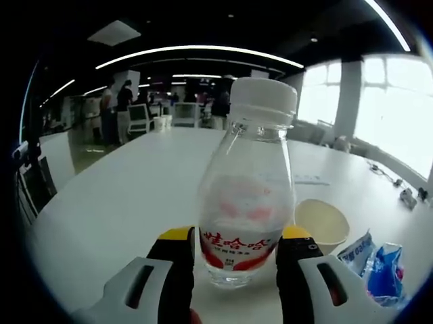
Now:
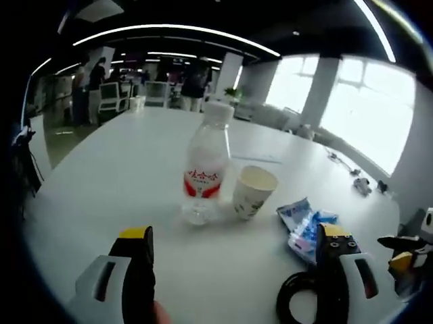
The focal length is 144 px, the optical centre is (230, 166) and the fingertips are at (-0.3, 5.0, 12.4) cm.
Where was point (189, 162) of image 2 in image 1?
[204, 212]
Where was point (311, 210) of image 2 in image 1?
[374, 245]
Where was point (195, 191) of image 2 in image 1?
[222, 262]
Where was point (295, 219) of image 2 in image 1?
[358, 262]
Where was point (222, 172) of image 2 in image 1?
[277, 231]
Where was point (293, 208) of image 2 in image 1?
[356, 249]
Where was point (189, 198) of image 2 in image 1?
[211, 266]
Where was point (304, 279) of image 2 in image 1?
out of view
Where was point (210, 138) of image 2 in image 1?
[249, 159]
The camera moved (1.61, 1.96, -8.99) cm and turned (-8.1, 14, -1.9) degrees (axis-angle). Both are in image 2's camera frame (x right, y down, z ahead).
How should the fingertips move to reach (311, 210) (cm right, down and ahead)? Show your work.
Match in image 1: (374, 245)
Lens distortion: too large to triangulate
Depth by eye ~ 28.8 cm
Right of the camera ~ 18.9 cm
Down from the camera ~ 10.2 cm
Offset = (right, down, depth) - fingertips = (18.9, 10.2, 28.8) - (-0.3, 5.0, 12.4) = (19.2, 5.2, 16.4) cm
Between the fingers? no
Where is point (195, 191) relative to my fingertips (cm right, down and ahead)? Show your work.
Match in image 1: (222, 262)
Lens distortion: too large to triangulate
Depth by eye ~ 17.0 cm
Right of the camera = (x - centre x) * depth / focal length = (195 - 230) * 17.0 / 144 = -4.1 cm
Down from the camera = (y - centre y) * depth / focal length = (191 - 166) * 17.0 / 144 = 3.0 cm
Offset = (right, down, depth) - fingertips = (-4.1, 3.0, 17.0) - (-0.3, 5.0, 12.4) = (-3.8, -2.0, 4.6) cm
Between the fingers? no
